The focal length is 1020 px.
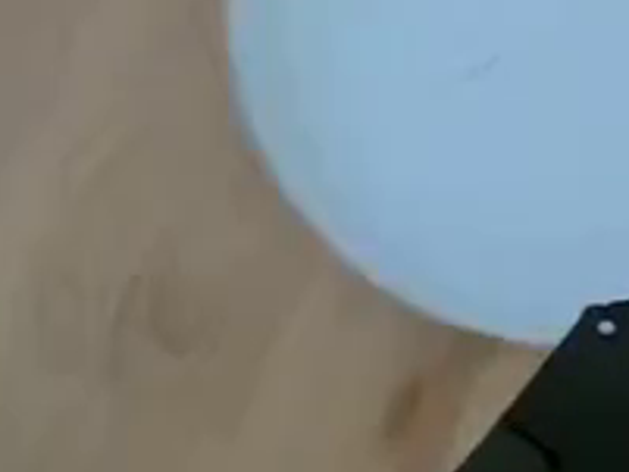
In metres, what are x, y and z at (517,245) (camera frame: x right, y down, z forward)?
(0.057, 0.003, 0.281)

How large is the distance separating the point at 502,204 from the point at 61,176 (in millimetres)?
133

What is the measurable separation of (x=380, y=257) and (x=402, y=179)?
0.023 meters

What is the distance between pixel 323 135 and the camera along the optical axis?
11.45 inches

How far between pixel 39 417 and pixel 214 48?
0.120m

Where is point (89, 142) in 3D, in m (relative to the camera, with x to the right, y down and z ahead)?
(-0.065, -0.029, 0.322)

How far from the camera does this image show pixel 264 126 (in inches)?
11.65

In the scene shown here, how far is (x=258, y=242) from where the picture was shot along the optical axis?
12.27 inches

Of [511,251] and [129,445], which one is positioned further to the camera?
[129,445]

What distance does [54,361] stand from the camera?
0.324m

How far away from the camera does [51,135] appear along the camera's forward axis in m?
0.325

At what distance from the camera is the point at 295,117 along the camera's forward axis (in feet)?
0.956

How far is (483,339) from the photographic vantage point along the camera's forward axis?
29.8 cm

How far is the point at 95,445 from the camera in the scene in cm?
32.1

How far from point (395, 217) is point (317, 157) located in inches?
1.09

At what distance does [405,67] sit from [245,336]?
92 millimetres

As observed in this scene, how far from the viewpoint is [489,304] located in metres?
0.281

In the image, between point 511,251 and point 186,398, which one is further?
point 186,398

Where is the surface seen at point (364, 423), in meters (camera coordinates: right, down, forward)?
(0.016, 0.054, 0.305)

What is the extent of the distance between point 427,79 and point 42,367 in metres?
0.141

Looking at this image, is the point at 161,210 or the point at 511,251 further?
the point at 161,210
